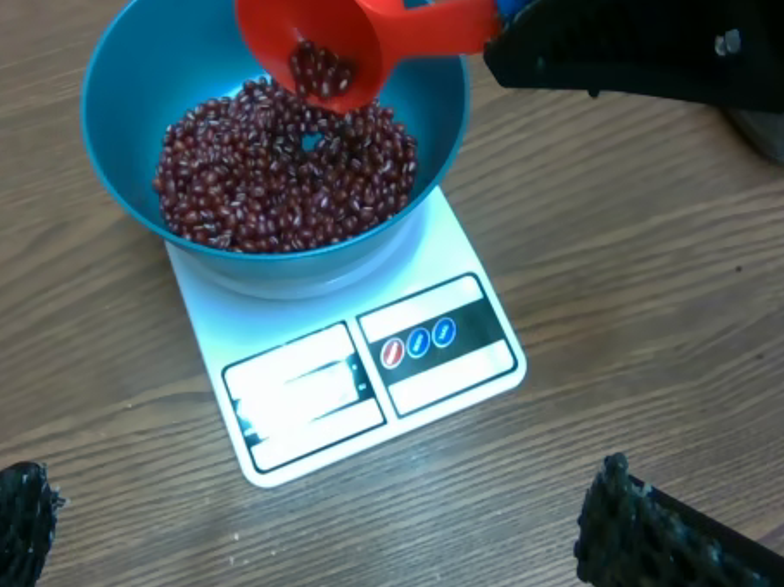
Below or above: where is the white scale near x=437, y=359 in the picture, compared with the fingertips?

above

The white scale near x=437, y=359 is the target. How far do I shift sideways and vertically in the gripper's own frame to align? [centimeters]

right 5.6 cm, then down 8.1 cm

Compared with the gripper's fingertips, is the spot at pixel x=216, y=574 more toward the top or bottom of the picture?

bottom

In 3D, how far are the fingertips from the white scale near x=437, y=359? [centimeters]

19.8 cm

